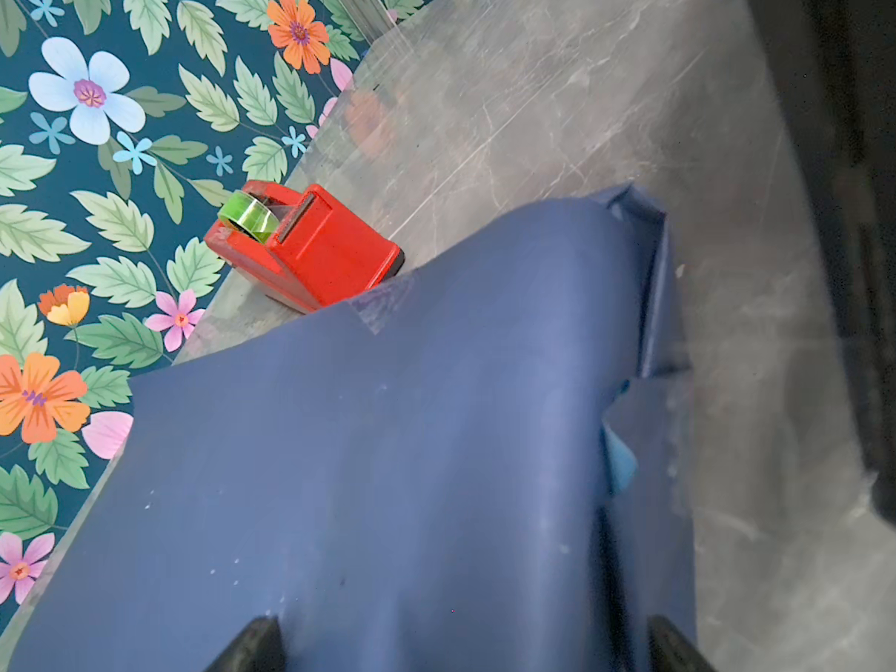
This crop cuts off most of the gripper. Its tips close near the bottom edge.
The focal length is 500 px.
| tool-frame move to the red tape dispenser at (292, 239) (mm) | left by 90, then up by 23, then forward by 210 |
